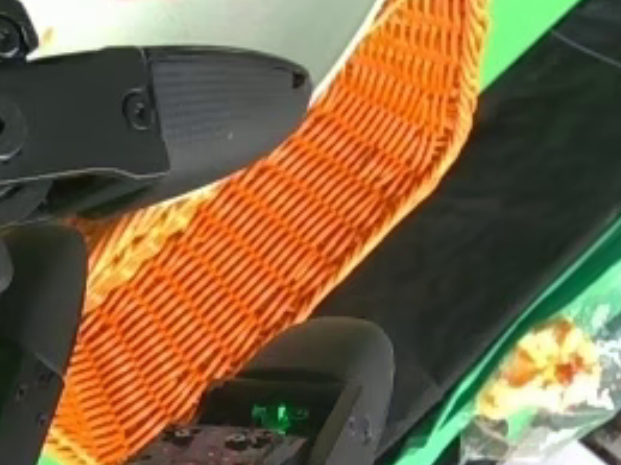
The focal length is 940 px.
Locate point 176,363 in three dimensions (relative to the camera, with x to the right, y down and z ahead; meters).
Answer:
(-0.072, 0.070, 0.492)

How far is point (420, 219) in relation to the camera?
3.514 ft

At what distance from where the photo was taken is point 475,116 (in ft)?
3.66

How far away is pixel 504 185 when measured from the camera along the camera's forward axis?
1.08 meters

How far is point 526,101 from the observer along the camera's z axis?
3.682 feet

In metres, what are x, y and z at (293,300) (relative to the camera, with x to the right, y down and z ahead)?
(-0.010, 0.038, 0.510)

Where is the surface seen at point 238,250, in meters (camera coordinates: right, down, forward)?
(-0.040, 0.011, 0.515)

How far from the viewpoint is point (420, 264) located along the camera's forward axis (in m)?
1.05

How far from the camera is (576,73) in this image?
1.13 meters

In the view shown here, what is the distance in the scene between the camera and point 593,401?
1.05 metres

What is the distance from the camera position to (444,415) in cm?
98.1

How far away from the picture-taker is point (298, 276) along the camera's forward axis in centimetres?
51.3
